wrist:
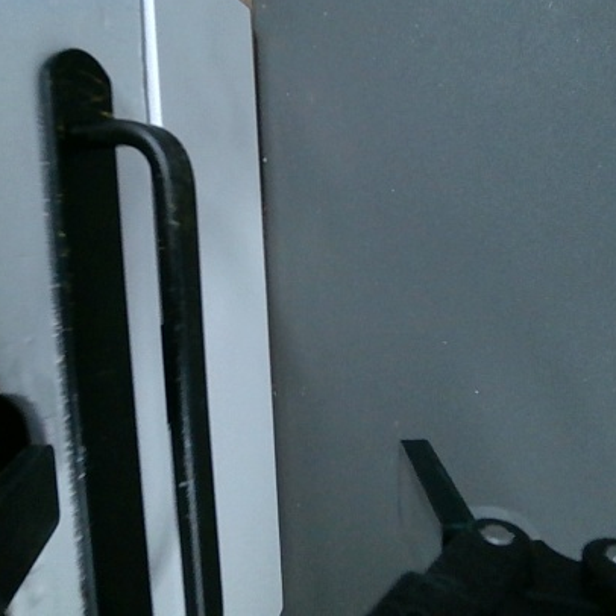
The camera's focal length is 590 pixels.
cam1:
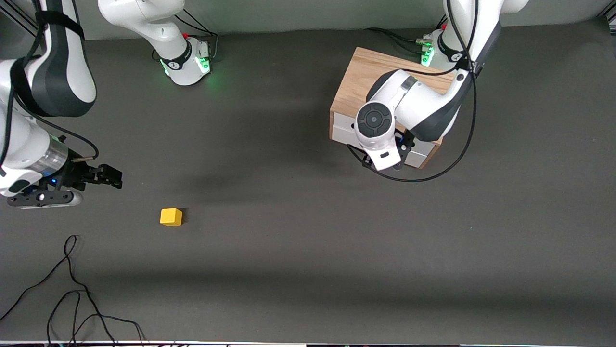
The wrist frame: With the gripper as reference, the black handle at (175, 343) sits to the left.
